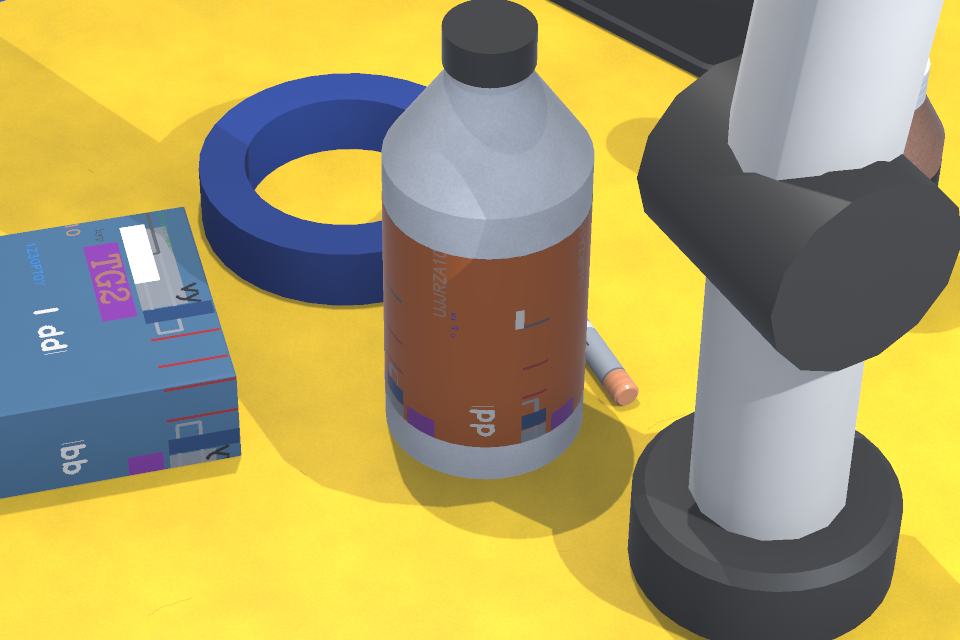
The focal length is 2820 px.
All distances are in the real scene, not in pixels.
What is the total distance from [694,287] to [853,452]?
0.443 ft

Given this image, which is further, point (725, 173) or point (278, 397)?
point (278, 397)

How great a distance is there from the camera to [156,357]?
3.100 feet

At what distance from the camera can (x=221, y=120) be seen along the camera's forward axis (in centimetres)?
106.8

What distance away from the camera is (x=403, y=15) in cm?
116.2

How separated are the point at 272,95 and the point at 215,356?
167mm

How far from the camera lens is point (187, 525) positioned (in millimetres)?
939

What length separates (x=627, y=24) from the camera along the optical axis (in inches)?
45.10

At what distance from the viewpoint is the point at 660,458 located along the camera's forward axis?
91.5cm

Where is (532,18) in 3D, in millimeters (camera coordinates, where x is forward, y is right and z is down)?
(879, 16, -94)

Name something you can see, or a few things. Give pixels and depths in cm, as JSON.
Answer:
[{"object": "bottle", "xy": [486, 255], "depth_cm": 89.2}]

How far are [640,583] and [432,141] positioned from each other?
15.9 centimetres

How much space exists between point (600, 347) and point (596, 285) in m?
0.046

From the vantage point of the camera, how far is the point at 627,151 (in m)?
1.095

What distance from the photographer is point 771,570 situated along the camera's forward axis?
0.878m

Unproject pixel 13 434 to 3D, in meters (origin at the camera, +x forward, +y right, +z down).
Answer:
(0.930, -0.154, 0.038)

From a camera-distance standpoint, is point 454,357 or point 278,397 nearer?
point 454,357

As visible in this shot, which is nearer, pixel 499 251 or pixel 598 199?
pixel 499 251
